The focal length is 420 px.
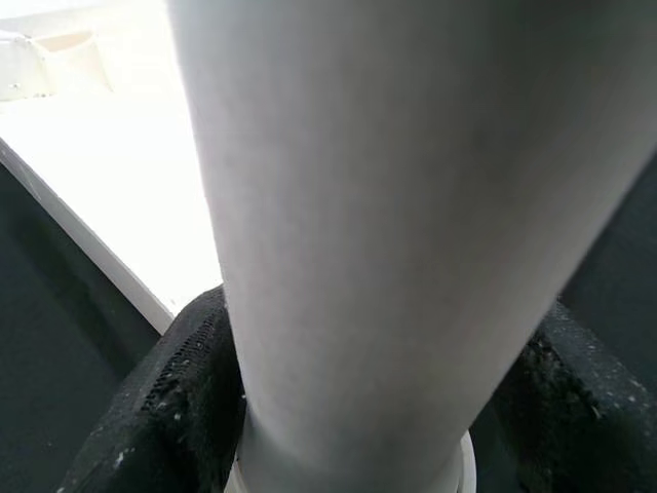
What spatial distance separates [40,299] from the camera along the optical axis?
16.9cm

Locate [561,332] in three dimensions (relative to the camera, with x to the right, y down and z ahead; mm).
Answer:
(36, 14, 64)

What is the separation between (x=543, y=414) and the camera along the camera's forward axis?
2.45 inches

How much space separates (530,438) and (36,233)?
0.705 ft

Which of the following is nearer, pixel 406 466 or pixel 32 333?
pixel 406 466

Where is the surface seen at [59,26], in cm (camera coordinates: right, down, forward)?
(-18.3, -14.7, 28.2)

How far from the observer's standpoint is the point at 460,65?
0.112 ft

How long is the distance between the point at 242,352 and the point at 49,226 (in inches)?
7.28

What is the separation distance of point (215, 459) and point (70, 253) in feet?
0.522

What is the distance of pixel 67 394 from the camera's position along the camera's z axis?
142mm

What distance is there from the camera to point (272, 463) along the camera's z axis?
68 mm

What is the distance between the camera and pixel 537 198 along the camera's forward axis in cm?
4.2

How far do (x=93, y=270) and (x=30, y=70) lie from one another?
14.7 cm

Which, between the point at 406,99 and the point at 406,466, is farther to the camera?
the point at 406,466

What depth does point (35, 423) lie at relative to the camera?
5.29 inches

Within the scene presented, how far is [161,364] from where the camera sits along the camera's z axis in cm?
6.2

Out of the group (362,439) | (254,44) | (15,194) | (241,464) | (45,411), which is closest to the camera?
(254,44)

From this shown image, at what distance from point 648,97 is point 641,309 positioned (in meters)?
0.183

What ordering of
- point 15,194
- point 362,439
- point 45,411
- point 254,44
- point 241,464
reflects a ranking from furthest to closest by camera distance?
1. point 15,194
2. point 45,411
3. point 241,464
4. point 362,439
5. point 254,44

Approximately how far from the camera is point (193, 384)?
60mm

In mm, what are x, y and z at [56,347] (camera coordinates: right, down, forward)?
(-101, 40, 154)

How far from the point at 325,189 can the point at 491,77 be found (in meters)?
0.018

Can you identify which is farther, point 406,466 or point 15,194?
point 15,194
